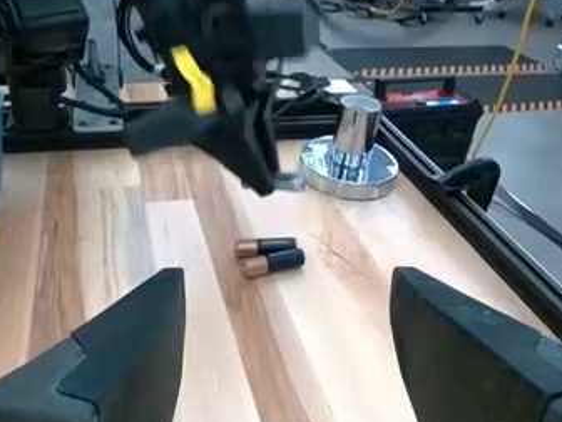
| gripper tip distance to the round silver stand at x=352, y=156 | 441 mm. |
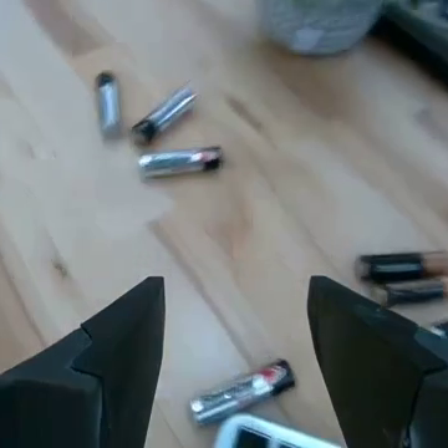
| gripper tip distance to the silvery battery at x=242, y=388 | 94 mm. |
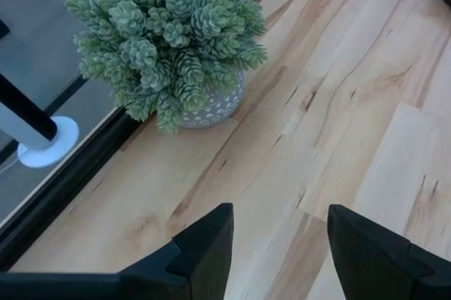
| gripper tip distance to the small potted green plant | 176 mm. |
